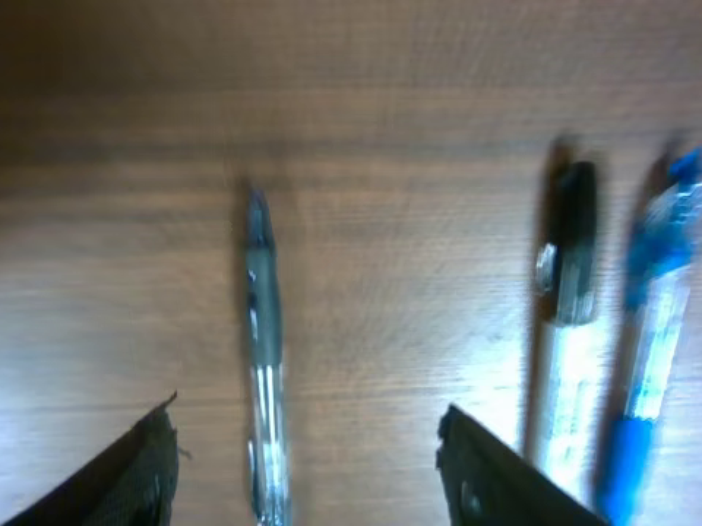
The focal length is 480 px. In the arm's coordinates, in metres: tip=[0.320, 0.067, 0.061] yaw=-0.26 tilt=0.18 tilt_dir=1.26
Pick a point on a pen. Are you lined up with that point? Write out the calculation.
Pen: pixel (664, 231)
Where the gripper would land: (310, 312)
Gap right in the picture ≈ 0.113 m
Gap up in the picture ≈ 0.030 m
Picture right, in the arm's axes = (cos(yaw), sin(yaw)) = (cos(-0.26), sin(-0.26)) = (0.966, -0.257)
Picture up, in the arm's axes = (-sin(yaw), cos(yaw)) = (0.257, 0.966)
Move = gap right * picture right + gap up * picture up = 0.113 * (0.966, -0.257) + 0.030 * (0.257, 0.966) = (0.117, 0.000) m
New position = tip + move = (0.320, 0.067) + (0.117, 0.000) = (0.437, 0.067) m
Length of the move = sqrt(0.117^2 + 0.000^2) = 0.117 m
Lined up (within 0.02 m)? 0.117 >= 0.02, so no
